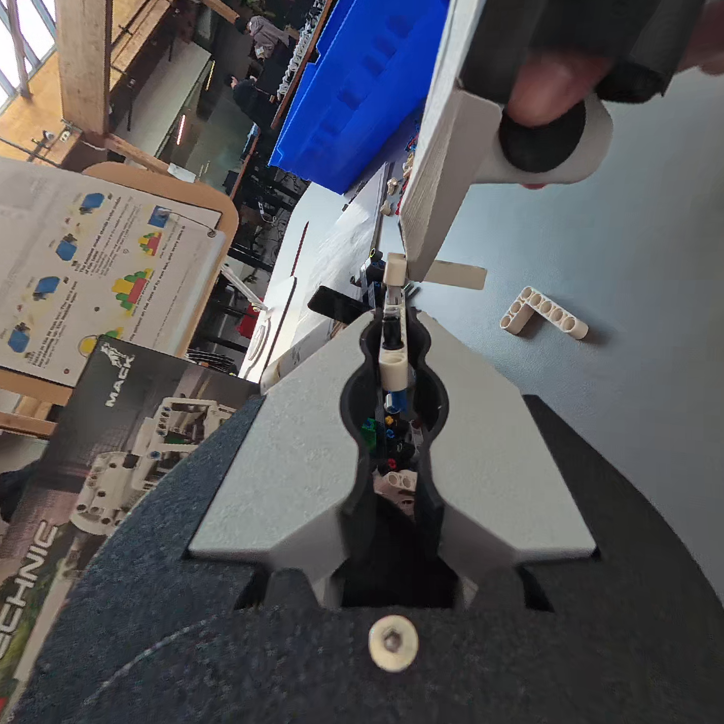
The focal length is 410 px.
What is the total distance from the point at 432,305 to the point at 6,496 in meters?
3.966

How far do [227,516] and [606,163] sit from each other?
207 mm

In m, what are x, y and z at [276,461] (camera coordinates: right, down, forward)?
(-0.016, 0.019, 0.081)

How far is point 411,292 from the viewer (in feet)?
0.981

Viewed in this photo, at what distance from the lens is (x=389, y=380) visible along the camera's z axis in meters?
0.108

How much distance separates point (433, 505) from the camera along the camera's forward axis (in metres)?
0.071

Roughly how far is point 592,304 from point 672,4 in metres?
0.096

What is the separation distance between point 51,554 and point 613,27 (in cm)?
50.9

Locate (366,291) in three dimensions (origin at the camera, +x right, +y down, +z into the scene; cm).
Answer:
(0.5, -5.5, 31.8)

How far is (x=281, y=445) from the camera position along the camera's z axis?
0.085 meters

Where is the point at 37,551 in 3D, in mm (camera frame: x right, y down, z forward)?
(-279, 165, 387)

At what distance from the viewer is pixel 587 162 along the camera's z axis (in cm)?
12.3

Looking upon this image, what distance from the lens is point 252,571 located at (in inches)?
2.50

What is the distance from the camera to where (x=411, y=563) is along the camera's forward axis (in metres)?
0.133

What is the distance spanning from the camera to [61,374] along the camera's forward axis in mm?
554

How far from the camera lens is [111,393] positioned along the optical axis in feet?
1.435
